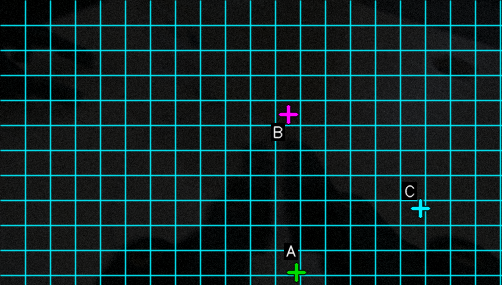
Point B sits 24.3 centimeters from the camera.
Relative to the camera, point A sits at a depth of 18.8 centimeters.
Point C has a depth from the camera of 21.5 centimeters.
